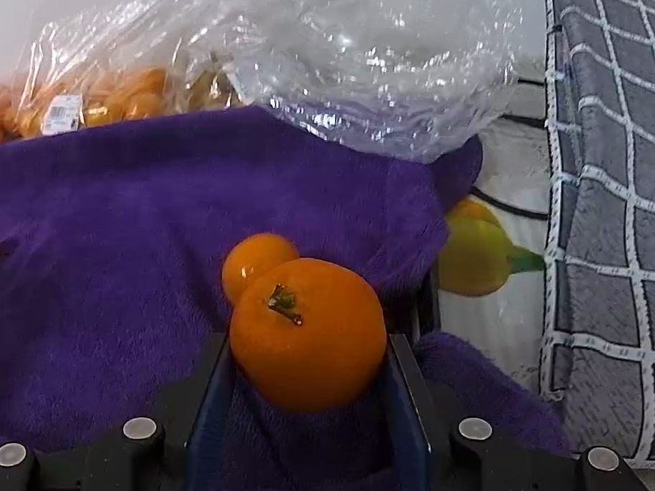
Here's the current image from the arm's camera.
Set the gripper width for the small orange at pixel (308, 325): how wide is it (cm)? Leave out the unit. 3.9
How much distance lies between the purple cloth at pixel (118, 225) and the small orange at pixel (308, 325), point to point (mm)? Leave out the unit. 172
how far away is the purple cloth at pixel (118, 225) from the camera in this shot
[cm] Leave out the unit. 23.4
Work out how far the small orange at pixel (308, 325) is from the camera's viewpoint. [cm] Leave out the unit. 10.2
